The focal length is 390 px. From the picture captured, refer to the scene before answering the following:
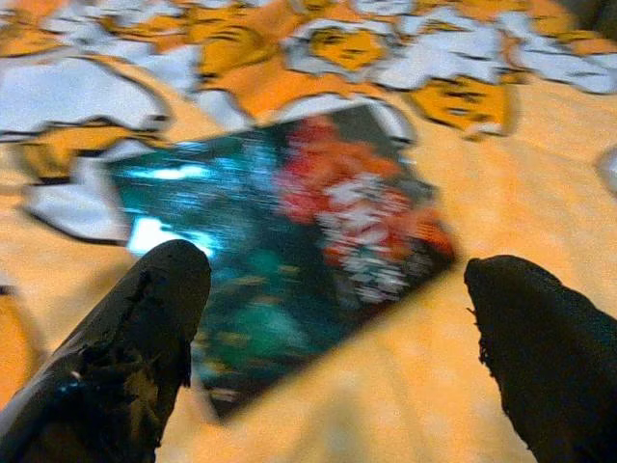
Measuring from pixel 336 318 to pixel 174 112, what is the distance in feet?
0.75

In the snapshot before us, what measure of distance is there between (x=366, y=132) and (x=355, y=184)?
0.152ft

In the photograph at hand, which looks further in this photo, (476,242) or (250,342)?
(476,242)

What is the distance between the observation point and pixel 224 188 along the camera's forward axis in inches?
8.68

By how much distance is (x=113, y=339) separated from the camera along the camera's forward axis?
0.06 m

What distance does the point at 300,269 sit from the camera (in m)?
0.22

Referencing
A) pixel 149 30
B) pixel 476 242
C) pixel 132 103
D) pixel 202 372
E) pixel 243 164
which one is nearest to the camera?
pixel 202 372

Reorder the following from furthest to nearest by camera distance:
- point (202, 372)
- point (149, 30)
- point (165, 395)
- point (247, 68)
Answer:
point (149, 30)
point (247, 68)
point (202, 372)
point (165, 395)

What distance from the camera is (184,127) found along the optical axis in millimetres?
320

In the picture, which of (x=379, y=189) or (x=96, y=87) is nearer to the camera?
(x=379, y=189)

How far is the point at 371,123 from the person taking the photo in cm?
28.6

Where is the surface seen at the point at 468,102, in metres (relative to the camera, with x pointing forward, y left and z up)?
(0.404, -0.165, 0.130)

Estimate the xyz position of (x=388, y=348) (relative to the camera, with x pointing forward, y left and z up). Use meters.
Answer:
(0.224, -0.046, -0.069)

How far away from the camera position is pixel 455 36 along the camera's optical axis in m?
0.52

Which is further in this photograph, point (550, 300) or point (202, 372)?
point (202, 372)

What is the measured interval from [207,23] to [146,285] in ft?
2.00

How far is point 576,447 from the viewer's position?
0.06m

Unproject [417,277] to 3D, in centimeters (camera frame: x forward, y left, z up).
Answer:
(25.2, -7.1, -3.1)

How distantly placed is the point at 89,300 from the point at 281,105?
27.0 cm

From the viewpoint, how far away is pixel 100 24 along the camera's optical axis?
22.08 inches

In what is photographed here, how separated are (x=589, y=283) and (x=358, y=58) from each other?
36.5cm

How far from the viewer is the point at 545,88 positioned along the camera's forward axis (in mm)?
426

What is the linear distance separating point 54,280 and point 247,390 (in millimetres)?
130
